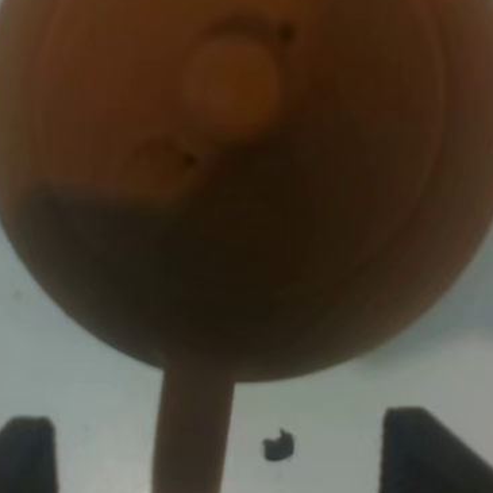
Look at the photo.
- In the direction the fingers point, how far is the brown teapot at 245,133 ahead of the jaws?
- 0.3 inches.
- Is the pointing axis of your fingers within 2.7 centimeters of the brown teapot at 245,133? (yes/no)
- No.
